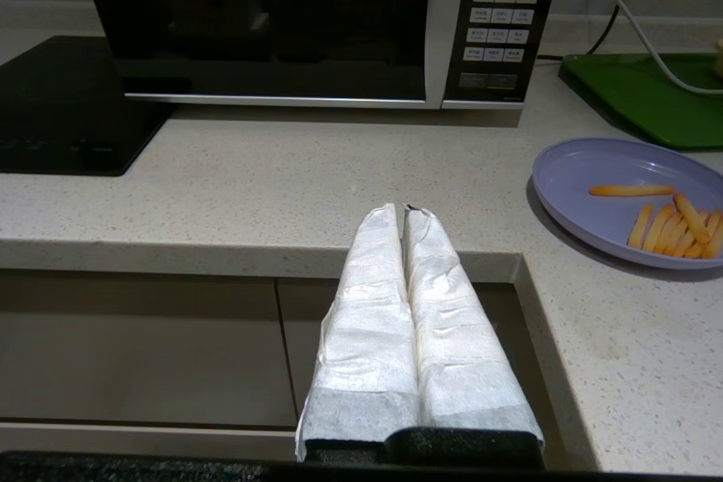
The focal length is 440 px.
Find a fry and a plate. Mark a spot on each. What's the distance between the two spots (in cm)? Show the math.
Fry: pixel (614, 191), depth ~ 43.8 cm
Plate: pixel (585, 162), depth ~ 46.7 cm
Offset in the image plane ~ 3.7 cm
Depth offset = 46.7 - 43.8 = 2.9 cm
Distance = sqrt(offset in the image plane**2 + depth offset**2) = sqrt(3.7**2 + 2.9**2) = 4.7 cm
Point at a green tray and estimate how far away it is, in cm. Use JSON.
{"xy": [689, 122], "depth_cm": 55.9}
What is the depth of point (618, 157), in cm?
47.1
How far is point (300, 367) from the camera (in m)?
0.53
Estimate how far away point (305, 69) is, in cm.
49.3
